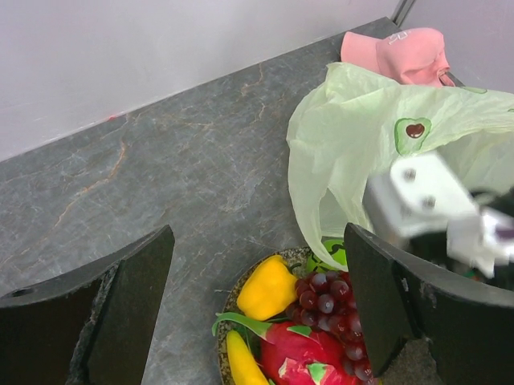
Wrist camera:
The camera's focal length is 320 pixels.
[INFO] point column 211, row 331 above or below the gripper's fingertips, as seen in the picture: below
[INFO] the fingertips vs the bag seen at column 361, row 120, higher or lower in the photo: lower
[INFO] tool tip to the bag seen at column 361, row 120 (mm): 336
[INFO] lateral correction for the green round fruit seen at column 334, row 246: right
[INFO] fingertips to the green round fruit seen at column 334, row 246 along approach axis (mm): 140
